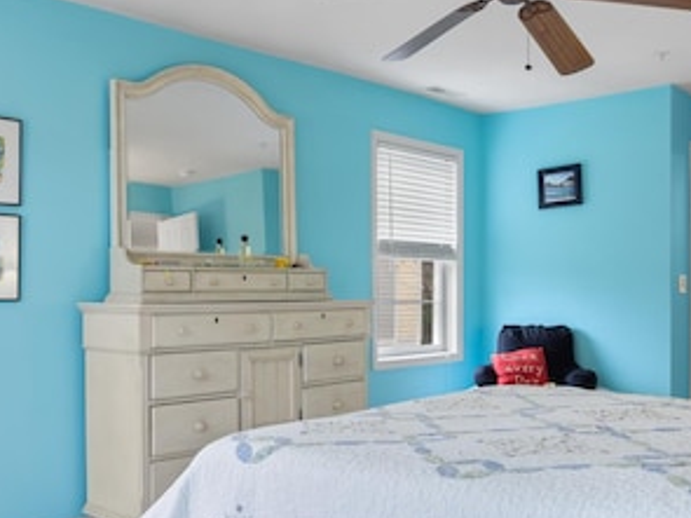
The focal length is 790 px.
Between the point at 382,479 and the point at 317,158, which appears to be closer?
the point at 382,479

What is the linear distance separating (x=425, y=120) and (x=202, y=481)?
416 centimetres

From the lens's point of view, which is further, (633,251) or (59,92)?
(633,251)

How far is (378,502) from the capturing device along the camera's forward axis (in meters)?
1.66

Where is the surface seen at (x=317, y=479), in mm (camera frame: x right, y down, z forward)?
(-63, 498, 1769)

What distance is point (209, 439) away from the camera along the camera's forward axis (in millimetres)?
3606

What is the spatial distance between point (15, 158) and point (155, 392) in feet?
4.00

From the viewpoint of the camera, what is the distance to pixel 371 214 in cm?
529

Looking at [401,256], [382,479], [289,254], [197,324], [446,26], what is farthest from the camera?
[401,256]

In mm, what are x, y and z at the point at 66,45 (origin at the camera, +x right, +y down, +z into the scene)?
(-1300, -991, 3775)

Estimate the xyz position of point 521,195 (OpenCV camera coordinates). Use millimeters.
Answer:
(1325, -470, 5994)

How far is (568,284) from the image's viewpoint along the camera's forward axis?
5.69 metres

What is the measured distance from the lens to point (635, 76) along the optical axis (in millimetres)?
5078

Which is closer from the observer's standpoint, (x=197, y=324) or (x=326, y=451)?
(x=326, y=451)

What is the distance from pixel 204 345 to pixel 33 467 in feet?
3.11

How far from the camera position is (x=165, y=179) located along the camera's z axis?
13.2 feet

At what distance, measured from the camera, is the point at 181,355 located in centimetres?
351

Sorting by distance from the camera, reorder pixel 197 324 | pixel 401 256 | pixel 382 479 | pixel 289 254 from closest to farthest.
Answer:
1. pixel 382 479
2. pixel 197 324
3. pixel 289 254
4. pixel 401 256

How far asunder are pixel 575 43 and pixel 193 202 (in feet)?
6.89

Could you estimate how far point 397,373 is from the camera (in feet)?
17.8

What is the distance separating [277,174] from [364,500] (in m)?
3.14

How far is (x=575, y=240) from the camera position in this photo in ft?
18.6

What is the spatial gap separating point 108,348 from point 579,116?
3.72 meters
